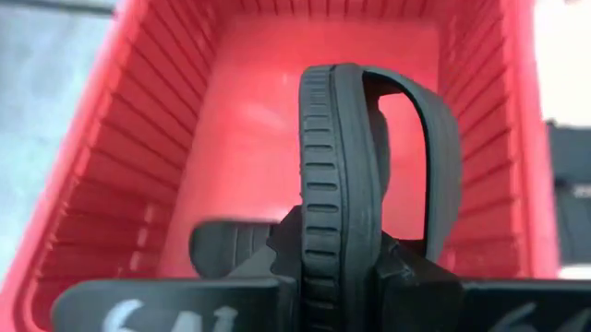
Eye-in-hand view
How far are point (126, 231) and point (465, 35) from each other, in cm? 51 cm
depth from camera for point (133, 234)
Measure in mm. 386 mm
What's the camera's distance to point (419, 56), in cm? 50 cm
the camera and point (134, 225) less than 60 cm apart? Yes
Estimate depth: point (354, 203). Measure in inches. 3 in
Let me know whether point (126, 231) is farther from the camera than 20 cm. Yes
